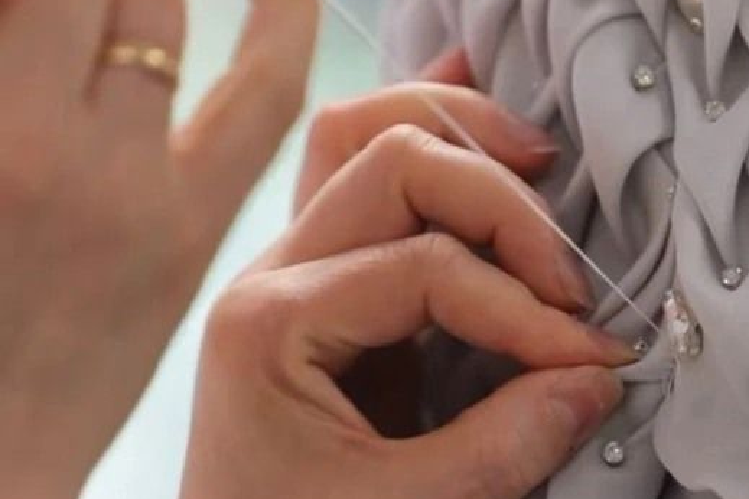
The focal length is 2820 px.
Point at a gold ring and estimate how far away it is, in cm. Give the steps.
Location: (145, 61)
Edges: (106, 49), (179, 71)
Size in pixels = sqrt((179 - 106)**2 + (71 - 49)**2) = 76 px
Actual size ~ 1.8 cm
Distance = focal length * actual size / size in pixels = 2820 * 1.8 / 76 = 66.8 cm
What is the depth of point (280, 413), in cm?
69.7
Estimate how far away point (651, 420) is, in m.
0.688
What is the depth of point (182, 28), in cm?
66.4
